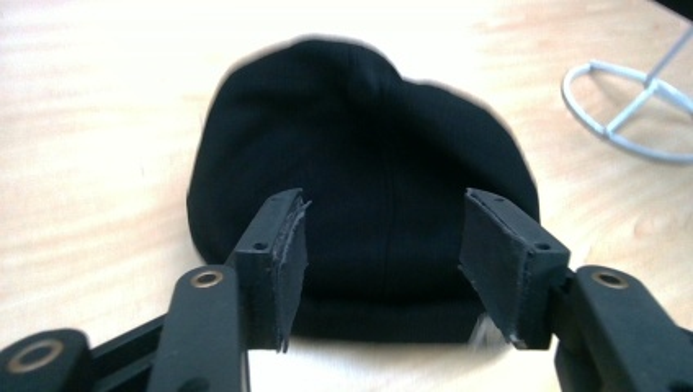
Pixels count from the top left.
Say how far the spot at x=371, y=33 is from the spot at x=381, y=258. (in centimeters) ~28.2 cm
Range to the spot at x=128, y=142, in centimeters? It's roughly 24.6 cm from the lens.
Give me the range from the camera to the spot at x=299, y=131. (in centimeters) The depth is 18.9 cm.
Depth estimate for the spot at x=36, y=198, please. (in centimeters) That's 21.2 cm.
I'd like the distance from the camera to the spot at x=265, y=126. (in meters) 0.189 m or so.
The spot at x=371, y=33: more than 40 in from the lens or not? No.
